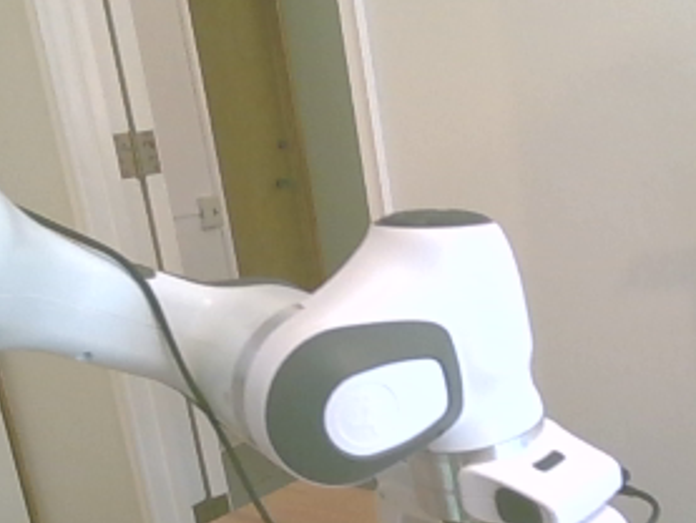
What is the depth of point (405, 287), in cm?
52.3
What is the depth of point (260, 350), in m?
0.51
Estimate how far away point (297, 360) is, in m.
0.49
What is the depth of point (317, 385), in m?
0.49
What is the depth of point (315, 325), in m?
0.50
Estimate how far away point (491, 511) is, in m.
0.57
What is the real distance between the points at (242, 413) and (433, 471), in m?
0.12
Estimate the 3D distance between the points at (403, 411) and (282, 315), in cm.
8.3
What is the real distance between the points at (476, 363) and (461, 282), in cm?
4.6
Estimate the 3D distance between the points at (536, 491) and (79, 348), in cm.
26.0
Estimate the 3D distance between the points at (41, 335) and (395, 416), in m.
0.19
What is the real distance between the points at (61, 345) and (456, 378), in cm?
21.2
